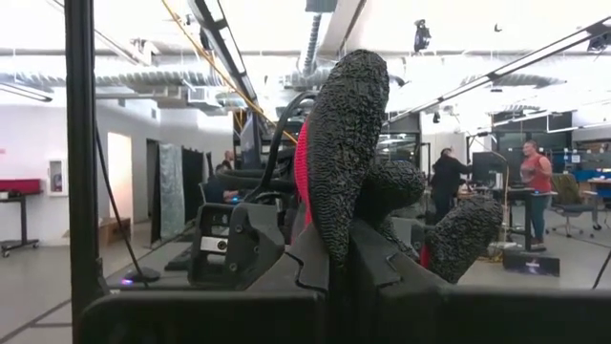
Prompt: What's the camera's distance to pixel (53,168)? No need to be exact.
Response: About 5.0 meters

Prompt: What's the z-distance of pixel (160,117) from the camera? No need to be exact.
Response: About 5.7 meters

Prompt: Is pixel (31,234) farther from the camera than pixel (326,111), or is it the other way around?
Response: Pixel (31,234)

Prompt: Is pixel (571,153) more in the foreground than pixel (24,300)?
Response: No

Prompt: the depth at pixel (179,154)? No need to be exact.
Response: About 5.3 meters

